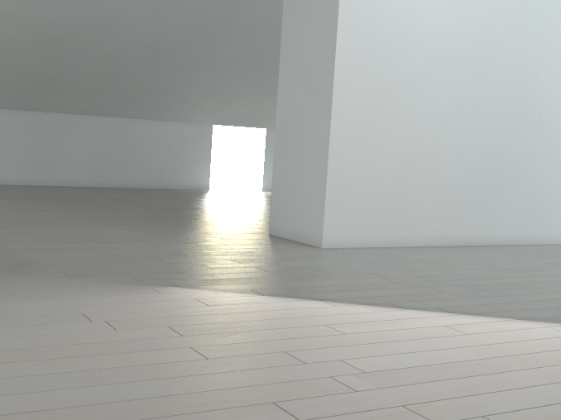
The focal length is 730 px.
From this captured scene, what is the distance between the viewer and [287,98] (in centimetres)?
532

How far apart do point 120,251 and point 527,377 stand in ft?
8.32

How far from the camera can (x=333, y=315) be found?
296 centimetres

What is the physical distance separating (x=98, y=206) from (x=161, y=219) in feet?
3.46

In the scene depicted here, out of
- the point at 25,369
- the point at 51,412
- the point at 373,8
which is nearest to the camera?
the point at 51,412

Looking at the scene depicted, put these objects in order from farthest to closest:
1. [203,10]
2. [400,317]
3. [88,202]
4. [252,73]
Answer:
[252,73], [203,10], [88,202], [400,317]

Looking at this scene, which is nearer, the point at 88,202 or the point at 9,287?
the point at 9,287

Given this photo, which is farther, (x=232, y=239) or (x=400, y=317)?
(x=232, y=239)

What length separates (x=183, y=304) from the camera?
2953 mm

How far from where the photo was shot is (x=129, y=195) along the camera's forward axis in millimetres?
8274

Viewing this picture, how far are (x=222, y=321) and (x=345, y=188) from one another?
2.41m

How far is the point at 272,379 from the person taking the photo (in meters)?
2.10

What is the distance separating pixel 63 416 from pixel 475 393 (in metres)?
1.14

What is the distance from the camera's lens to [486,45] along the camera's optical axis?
551 centimetres

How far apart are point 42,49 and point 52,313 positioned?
5919 mm

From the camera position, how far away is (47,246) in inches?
165

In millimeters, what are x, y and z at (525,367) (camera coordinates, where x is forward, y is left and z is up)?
(2420, -784, -507)

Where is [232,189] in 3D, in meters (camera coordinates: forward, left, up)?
(23.56, 1.56, 0.65)

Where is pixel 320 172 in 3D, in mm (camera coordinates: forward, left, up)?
(4955, -267, 253)

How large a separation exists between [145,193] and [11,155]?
1692 mm

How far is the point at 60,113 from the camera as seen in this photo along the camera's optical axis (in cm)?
892

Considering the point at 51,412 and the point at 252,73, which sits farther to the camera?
the point at 252,73

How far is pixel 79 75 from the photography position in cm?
842
